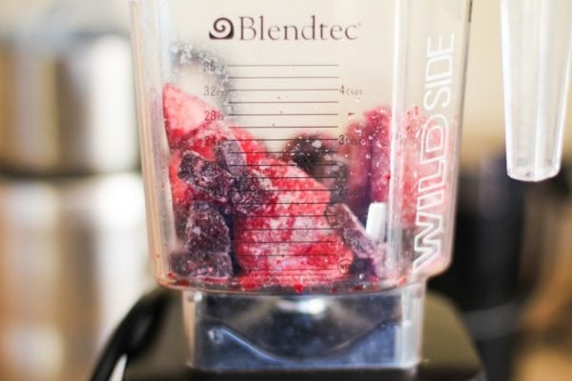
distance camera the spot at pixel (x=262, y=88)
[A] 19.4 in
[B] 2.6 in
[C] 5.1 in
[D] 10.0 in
A
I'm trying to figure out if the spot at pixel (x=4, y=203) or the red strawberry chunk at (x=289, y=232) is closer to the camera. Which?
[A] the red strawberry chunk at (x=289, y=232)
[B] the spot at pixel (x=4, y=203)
A
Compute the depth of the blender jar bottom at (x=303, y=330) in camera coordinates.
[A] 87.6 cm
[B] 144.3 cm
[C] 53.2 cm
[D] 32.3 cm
C
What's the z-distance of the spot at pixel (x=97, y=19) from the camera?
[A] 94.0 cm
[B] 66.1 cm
B
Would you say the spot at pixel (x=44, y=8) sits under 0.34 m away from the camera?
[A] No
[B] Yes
A
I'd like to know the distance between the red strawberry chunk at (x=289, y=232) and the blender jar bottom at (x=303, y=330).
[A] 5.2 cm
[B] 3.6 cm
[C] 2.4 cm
A
